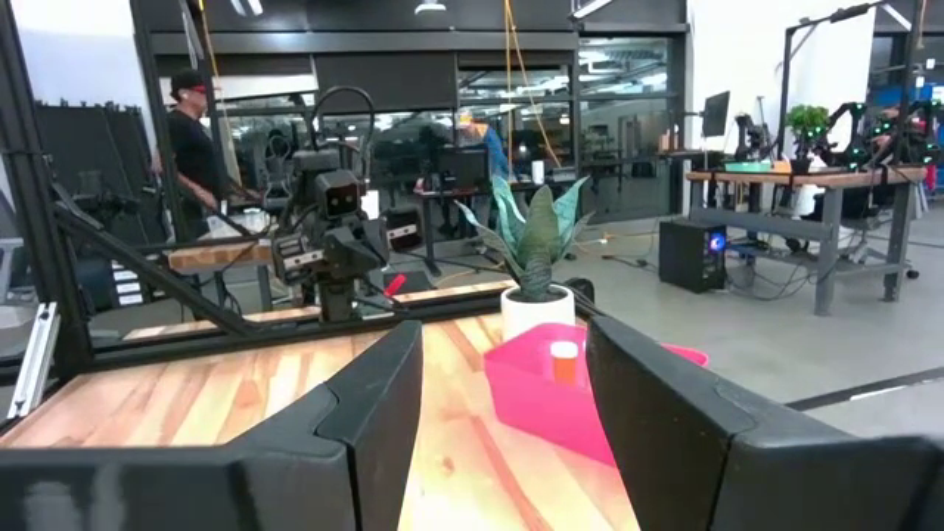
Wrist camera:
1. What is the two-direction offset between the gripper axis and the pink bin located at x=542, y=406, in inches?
Shift 2.1 inches right and 8.6 inches down.
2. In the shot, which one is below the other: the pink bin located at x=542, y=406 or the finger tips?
In the shot, the pink bin located at x=542, y=406 is below the finger tips.
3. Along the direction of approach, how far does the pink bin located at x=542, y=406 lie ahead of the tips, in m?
0.267 meters along the approach axis.
